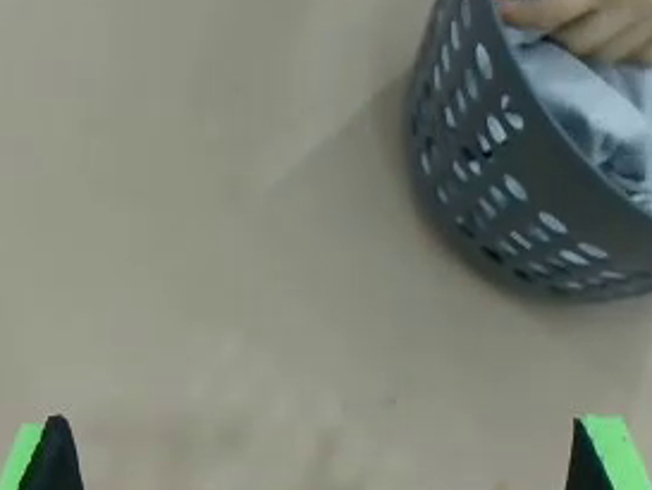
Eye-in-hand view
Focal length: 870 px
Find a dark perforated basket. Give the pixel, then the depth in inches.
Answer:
(495, 163), 14.2 in
